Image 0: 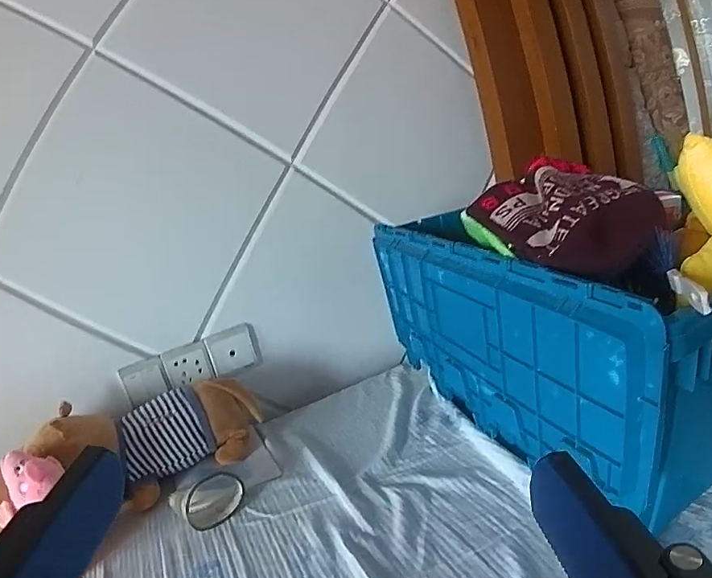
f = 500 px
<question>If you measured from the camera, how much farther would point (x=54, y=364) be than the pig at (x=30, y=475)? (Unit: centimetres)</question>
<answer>21.1 cm</answer>
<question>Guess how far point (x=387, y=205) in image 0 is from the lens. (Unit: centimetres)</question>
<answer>97.2 cm</answer>
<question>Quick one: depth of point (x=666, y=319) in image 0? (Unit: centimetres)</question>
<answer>30.2 cm</answer>
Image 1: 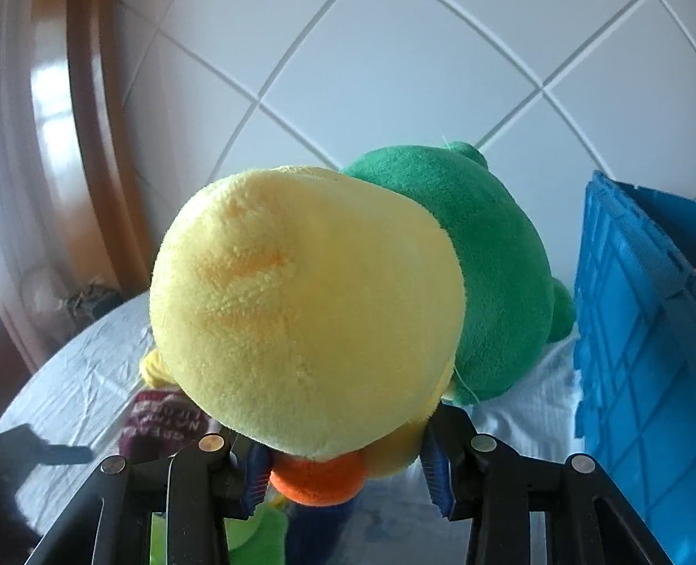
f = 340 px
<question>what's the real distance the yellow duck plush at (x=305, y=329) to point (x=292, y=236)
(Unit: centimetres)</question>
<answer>1.6 cm</answer>
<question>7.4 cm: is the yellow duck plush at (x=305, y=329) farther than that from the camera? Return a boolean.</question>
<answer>false</answer>
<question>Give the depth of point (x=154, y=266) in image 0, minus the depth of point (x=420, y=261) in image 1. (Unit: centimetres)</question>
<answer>71.7 cm</answer>
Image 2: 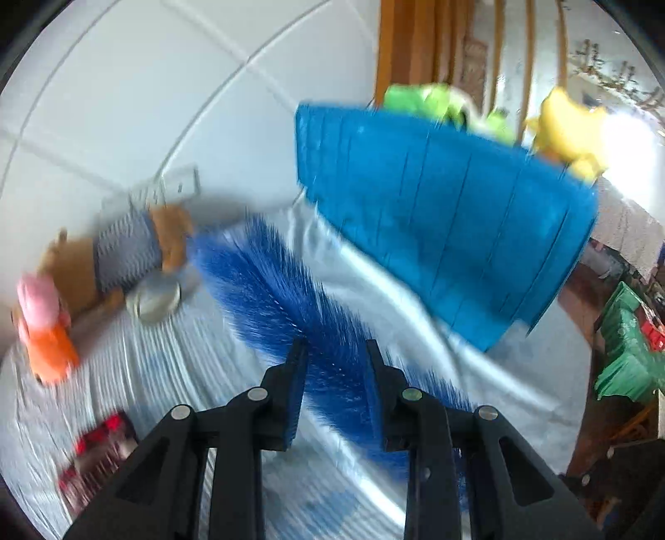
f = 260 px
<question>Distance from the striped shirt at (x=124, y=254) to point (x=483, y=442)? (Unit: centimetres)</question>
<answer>55.0 cm</answer>
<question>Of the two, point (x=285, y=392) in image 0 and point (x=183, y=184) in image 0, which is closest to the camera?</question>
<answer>point (x=183, y=184) in image 0</answer>
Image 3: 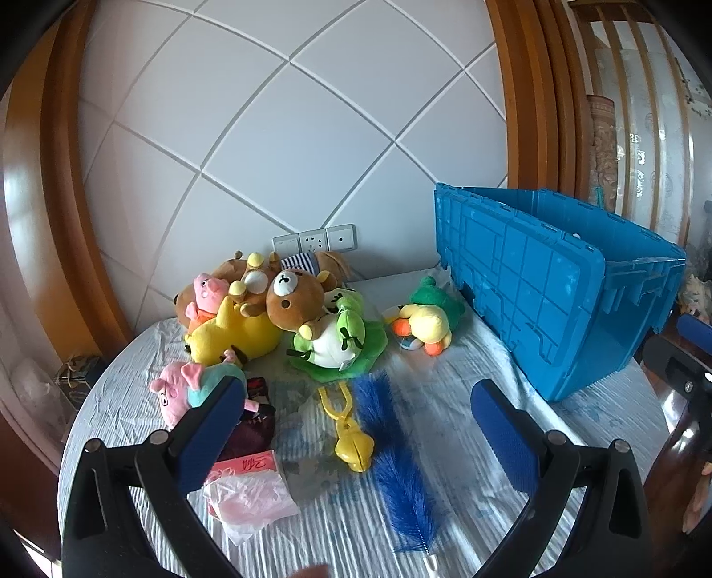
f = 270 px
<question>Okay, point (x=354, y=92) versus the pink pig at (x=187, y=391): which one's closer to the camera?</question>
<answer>the pink pig at (x=187, y=391)</answer>
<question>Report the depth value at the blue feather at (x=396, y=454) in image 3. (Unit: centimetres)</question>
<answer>34.5 cm</answer>
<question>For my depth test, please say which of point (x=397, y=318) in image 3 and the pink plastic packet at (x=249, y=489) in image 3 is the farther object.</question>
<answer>point (x=397, y=318) in image 3</answer>
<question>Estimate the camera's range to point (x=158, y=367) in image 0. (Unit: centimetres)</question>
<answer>80.3 cm</answer>
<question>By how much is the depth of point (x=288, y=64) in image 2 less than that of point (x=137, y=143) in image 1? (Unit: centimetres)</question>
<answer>32.3 cm</answer>
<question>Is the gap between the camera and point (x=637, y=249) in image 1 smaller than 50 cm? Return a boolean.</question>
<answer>true</answer>
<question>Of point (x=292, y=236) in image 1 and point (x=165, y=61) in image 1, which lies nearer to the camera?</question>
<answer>point (x=292, y=236) in image 1</answer>
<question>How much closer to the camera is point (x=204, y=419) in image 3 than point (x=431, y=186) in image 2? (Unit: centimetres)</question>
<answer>19.2 cm</answer>
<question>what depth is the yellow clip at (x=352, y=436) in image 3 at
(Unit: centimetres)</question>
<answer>35.0 cm</answer>
